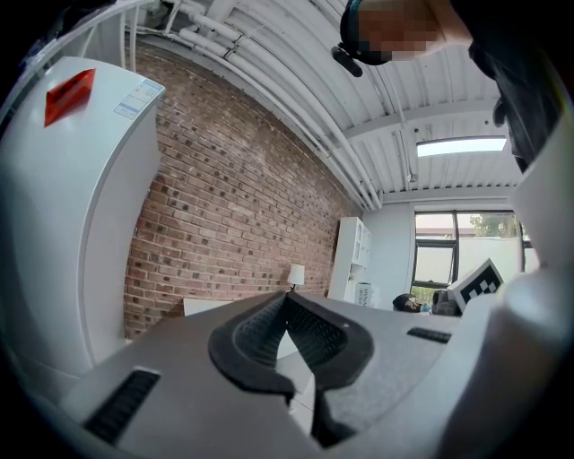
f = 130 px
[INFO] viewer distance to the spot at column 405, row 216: 95.6 inches
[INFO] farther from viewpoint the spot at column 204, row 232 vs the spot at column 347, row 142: the spot at column 347, row 142
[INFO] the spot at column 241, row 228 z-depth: 39.7 inches
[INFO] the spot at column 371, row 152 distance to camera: 70.1 inches
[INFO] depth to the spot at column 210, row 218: 33.2 inches
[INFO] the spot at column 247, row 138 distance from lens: 39.2 inches
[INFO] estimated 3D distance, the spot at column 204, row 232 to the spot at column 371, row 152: 96.3 inches
